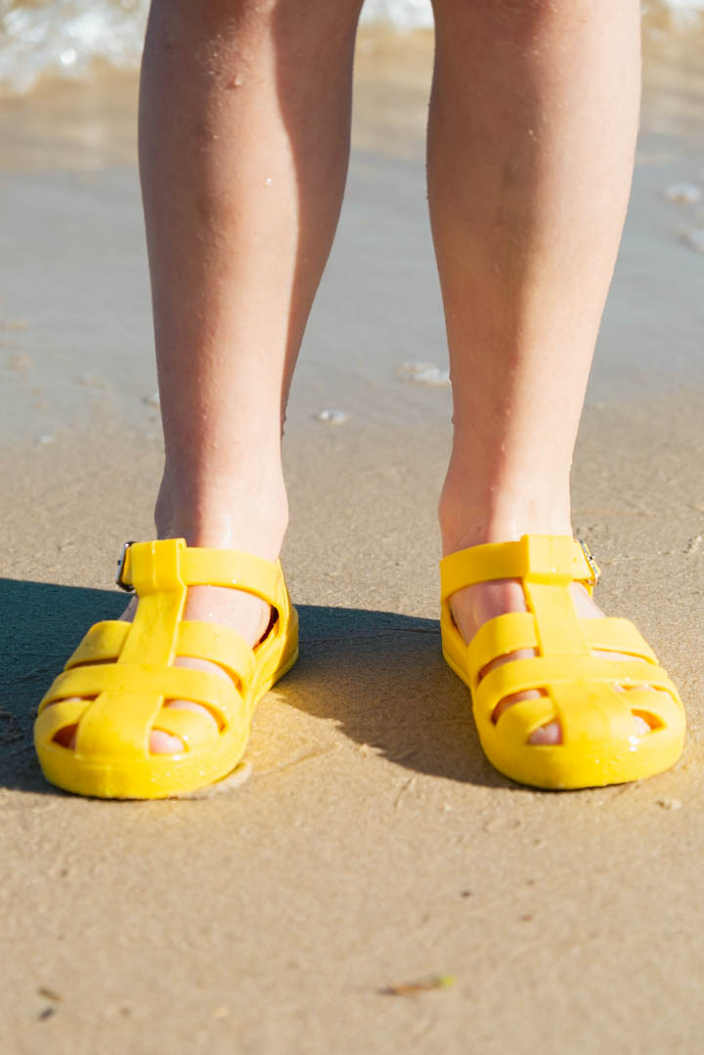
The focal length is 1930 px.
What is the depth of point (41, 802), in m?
0.643
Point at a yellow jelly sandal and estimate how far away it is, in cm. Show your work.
Position in the image: (151, 678)
Edges: (70, 790), (263, 561)
Apparent size = sqrt((263 - 70)^2 + (790 - 561)^2) = 299 px
Physical size: about 10.4 cm
Depth = focal length * physical size / apparent size = 1930 * 10.4 / 299 = 67.1 cm
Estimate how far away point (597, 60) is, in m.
0.677
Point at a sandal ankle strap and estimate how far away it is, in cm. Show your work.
Position in the image: (520, 563)
Edges: (440, 569), (593, 556)
Apparent size = sqrt((593 - 440)^2 + (569 - 556)^2) = 154 px
Physical size: about 5.6 cm
Depth = focal length * physical size / apparent size = 1930 * 5.6 / 154 = 70.2 cm
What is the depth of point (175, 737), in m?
0.648
